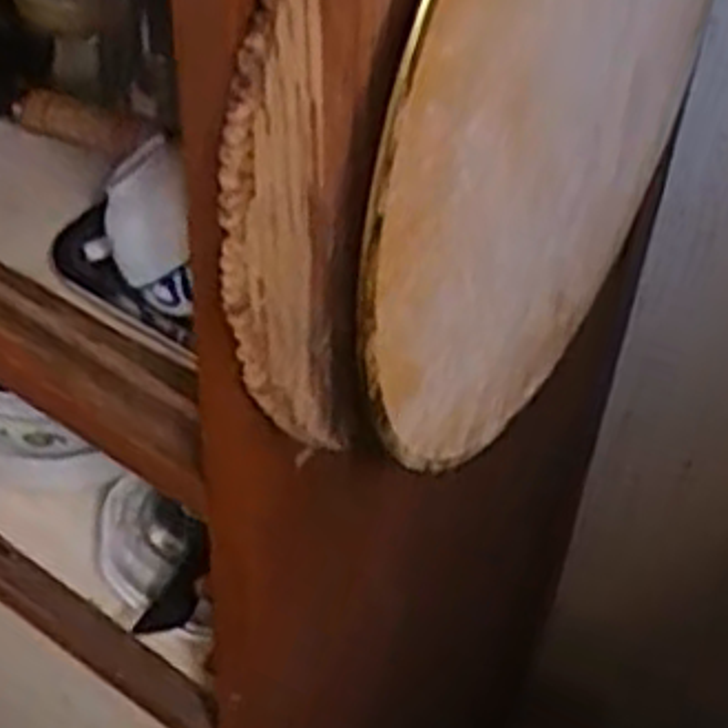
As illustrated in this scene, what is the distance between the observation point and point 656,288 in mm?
1070

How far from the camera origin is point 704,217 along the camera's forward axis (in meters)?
1.008

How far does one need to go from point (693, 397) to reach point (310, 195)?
0.663m

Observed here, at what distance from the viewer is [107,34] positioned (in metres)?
0.811

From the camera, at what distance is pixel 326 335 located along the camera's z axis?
586mm

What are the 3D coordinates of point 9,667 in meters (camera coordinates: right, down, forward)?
(-0.273, 0.234, 1.013)

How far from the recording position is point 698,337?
1066 mm

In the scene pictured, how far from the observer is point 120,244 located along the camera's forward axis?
27.59 inches

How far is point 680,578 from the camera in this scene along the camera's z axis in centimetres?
118.7

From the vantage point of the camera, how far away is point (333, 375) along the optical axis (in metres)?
0.615

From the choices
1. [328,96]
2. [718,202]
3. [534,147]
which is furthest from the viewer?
[718,202]

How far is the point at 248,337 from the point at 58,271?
0.228m

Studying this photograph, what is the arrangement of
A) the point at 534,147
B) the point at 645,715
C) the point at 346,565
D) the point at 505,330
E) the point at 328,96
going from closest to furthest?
1. the point at 328,96
2. the point at 534,147
3. the point at 505,330
4. the point at 346,565
5. the point at 645,715

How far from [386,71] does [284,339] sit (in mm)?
119

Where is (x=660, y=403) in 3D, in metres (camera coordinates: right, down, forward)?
(0.248, 0.033, 1.123)

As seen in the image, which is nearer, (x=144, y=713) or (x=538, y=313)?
(x=538, y=313)

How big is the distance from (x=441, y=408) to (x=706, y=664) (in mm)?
671

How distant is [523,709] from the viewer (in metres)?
1.307

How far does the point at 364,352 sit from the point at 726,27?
50.7cm

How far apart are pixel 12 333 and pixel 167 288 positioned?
0.330 ft

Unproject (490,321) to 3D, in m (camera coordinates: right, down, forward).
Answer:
(0.061, -0.021, 0.645)

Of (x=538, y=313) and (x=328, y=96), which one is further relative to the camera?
(x=538, y=313)

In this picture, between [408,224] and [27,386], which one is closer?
[408,224]
